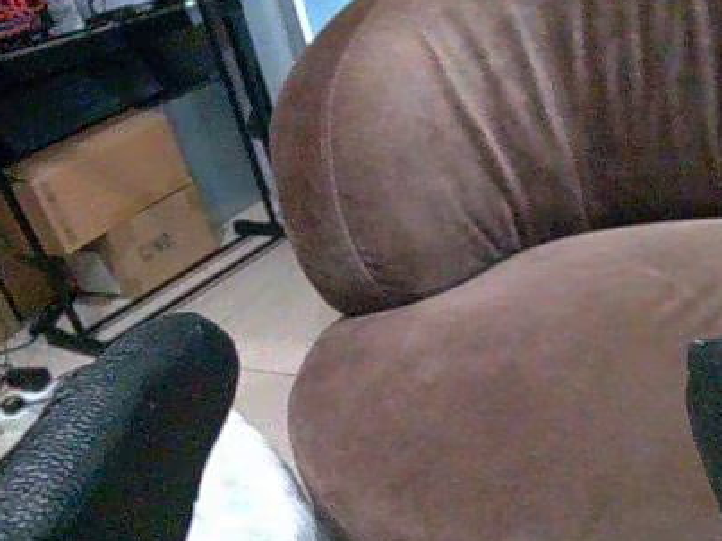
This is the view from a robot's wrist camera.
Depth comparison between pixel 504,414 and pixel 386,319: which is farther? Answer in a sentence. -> Checking pixel 504,414 against pixel 386,319, the farther from the camera turns out to be pixel 386,319.
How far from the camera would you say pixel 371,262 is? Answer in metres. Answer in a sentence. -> From the viewpoint of this photo, pixel 371,262 is 0.726 m away.
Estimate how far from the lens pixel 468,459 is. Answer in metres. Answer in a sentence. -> The camera is separated from pixel 468,459 by 0.484 m.
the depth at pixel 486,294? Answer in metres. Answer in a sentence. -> The distance from the camera to pixel 486,294 is 0.699 m.
